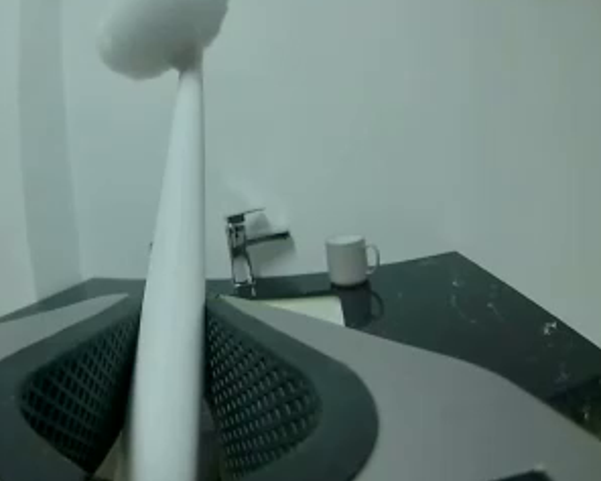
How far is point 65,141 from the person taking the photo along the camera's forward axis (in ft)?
2.582

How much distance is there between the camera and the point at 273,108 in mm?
777

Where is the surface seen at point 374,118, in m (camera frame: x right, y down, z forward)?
(0.204, -0.296, 0.786)

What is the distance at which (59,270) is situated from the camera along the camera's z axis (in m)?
0.799

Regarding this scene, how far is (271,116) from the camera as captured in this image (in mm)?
782

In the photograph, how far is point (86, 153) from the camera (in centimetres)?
80.9

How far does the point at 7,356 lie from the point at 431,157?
0.889 m

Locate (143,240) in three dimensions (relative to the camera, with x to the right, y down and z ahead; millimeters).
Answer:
(-468, 22, 876)

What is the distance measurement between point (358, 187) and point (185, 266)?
2.493 feet

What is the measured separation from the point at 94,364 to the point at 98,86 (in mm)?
1033

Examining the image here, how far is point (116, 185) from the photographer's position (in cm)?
83.6

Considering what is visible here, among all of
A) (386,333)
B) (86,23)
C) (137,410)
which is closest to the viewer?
(137,410)

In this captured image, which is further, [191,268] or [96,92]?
[96,92]

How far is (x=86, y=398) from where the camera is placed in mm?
70

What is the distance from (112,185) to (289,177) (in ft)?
1.812

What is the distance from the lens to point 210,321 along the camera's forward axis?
0.107m

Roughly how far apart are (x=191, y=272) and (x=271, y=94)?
76.9 centimetres

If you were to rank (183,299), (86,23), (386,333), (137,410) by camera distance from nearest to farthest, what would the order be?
(137,410) < (183,299) < (386,333) < (86,23)

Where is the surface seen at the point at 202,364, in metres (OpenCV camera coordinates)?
(-0.029, 0.042, 0.101)

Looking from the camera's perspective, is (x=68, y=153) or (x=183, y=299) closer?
(x=183, y=299)

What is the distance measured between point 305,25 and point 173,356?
872 millimetres

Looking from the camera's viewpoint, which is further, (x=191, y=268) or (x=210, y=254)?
(x=210, y=254)

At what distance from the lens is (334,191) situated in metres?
0.832
